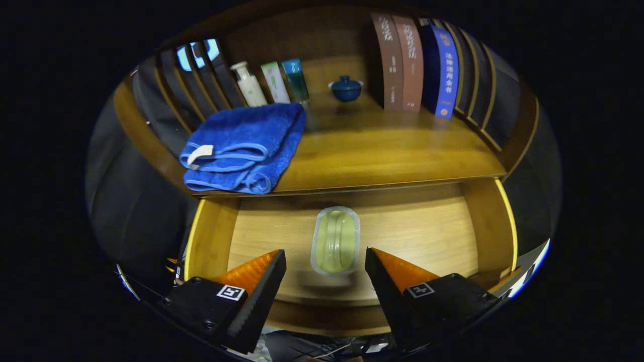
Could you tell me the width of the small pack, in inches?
3.0 inches.
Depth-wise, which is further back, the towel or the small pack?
The small pack.
